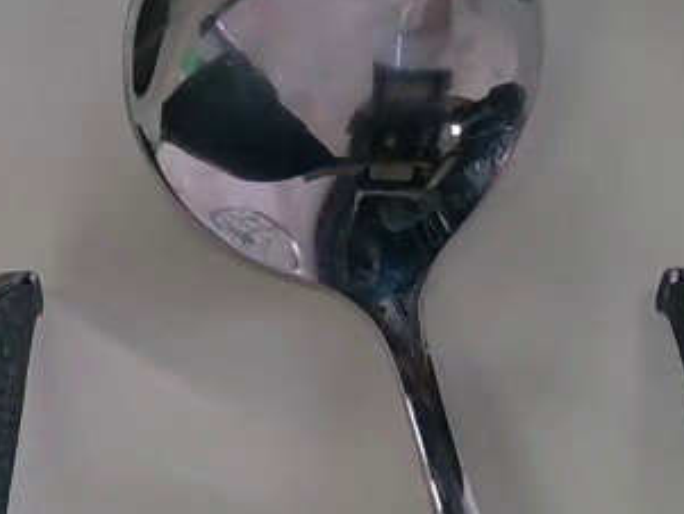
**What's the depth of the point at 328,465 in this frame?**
About 11.3 centimeters.

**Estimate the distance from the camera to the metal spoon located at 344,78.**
About 9.8 centimeters.

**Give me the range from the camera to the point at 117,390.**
About 11.0 centimeters.

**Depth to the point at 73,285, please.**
About 10.8 centimeters.

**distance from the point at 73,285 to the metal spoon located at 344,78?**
About 4.2 centimeters.

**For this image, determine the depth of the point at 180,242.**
About 11.0 centimeters.

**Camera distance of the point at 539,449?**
About 11.5 centimeters.

